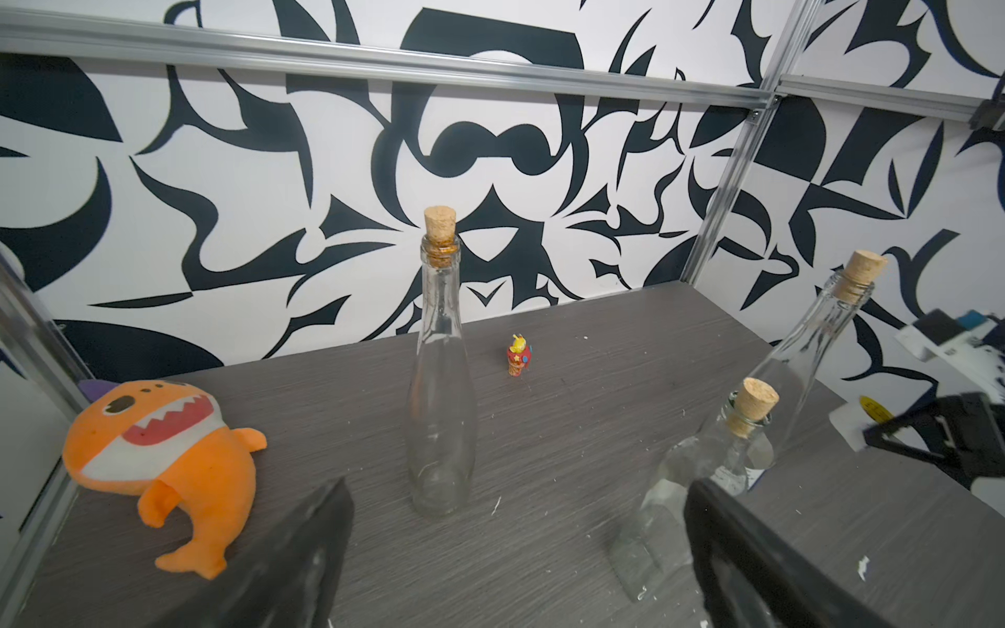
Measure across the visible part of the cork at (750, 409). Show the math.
Physical size ≈ 4.0 cm
Edges: (738, 435), (764, 382)
Size in the image = √((764 − 738)² + (435 − 382)²) = 59 px
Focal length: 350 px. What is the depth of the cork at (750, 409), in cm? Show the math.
Distance from the camera = focal length × physical size ÷ size in the image = 350 × 4.0 ÷ 59 = 23.7 cm
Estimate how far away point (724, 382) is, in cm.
64.9
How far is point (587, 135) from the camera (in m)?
0.634
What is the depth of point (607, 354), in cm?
67.6
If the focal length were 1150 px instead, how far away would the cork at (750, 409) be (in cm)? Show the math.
Distance from the camera = focal length × physical size ÷ size in the image = 1150 × 4.0 ÷ 59 = 78.0 cm
